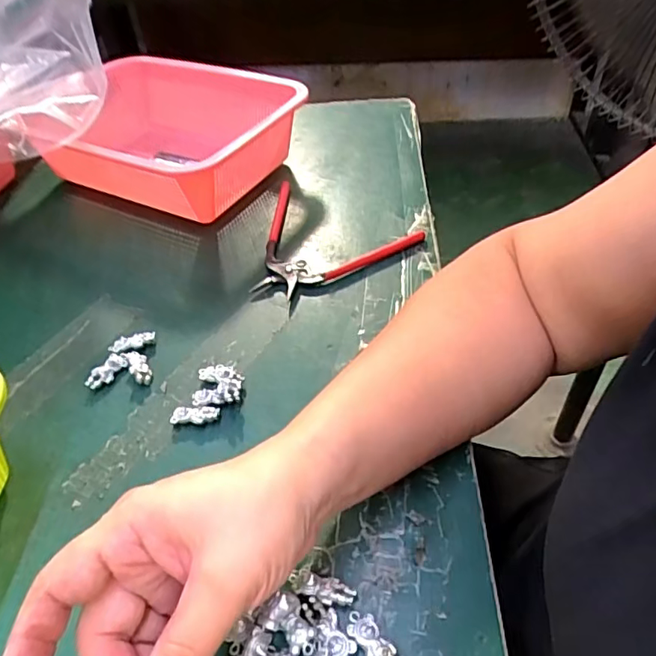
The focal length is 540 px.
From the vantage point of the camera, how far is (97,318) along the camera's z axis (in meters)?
0.418

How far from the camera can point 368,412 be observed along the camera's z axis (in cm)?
25.4

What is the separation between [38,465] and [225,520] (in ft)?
0.614

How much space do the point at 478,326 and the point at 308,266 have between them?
186 mm

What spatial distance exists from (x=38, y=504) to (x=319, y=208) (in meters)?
0.328

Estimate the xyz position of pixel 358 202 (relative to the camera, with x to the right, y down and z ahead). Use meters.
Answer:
(0.029, -0.119, 0.507)

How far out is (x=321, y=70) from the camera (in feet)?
6.371

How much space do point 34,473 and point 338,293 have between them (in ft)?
0.783

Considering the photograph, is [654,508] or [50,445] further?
[50,445]

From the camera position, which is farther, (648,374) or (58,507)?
(58,507)

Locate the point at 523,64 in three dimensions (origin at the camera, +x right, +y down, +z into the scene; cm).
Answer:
(73.3, -98.9, 201.8)

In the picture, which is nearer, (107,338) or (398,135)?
(107,338)

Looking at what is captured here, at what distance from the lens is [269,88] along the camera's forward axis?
53.9 cm

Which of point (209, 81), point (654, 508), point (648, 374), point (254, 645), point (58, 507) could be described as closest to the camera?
point (654, 508)

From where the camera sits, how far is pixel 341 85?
197.3 cm

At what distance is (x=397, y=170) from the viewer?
546 millimetres

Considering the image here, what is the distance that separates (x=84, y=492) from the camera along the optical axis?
1.034 ft

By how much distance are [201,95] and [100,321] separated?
0.296m

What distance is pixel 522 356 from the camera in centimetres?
29.5

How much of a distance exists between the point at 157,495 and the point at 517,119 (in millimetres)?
2285

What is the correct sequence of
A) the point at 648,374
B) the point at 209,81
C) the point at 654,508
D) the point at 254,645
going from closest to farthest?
the point at 654,508 < the point at 648,374 < the point at 254,645 < the point at 209,81

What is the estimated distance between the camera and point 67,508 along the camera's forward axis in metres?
0.309

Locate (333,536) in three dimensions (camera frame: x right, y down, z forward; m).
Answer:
(0.003, 0.111, 0.285)
